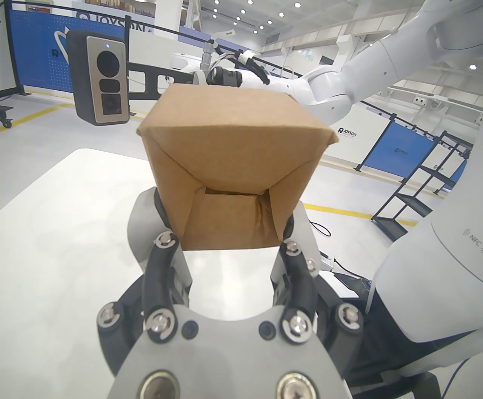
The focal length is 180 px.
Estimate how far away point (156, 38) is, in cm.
209.6
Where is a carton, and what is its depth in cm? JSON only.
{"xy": [230, 128], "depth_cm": 7.0}
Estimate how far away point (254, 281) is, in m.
0.346
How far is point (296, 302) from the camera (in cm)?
6.7
